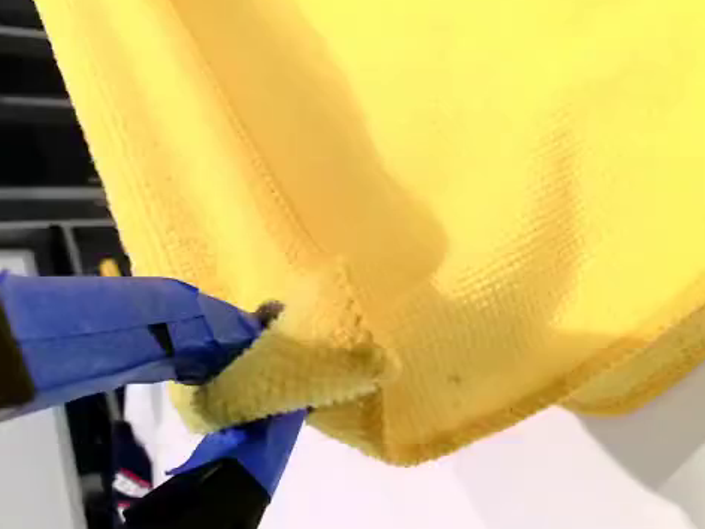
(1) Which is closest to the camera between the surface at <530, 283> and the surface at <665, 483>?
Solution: The surface at <530, 283> is closer to the camera.
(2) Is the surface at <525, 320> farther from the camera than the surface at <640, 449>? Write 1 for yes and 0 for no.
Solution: 0
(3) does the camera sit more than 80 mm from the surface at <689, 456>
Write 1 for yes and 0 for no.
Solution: 1
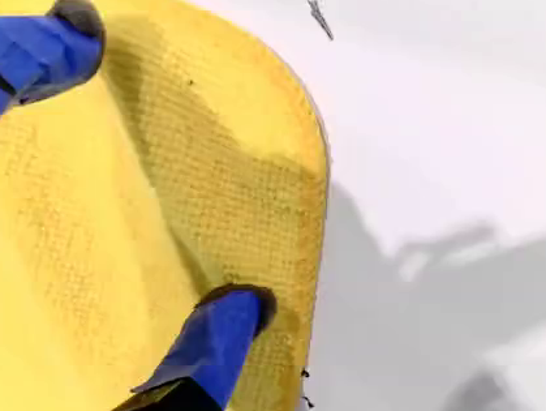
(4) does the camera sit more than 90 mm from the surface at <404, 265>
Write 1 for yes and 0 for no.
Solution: 1
